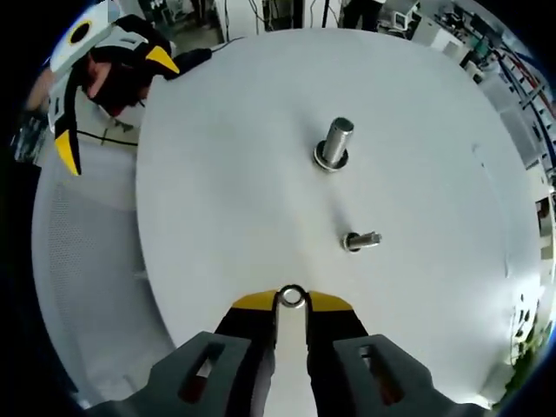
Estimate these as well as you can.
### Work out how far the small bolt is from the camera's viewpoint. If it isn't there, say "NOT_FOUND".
Somewhere near 140 mm.

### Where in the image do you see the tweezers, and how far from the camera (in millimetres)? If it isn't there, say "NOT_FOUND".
NOT_FOUND

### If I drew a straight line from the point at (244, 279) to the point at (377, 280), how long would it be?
Best guess: 137 mm.

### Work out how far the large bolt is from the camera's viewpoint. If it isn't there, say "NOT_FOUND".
The large bolt sits about 149 mm away.

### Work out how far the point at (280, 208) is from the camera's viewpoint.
The depth is 186 mm.

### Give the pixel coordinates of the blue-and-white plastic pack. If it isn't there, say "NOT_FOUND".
NOT_FOUND

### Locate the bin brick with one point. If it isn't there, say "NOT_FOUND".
NOT_FOUND

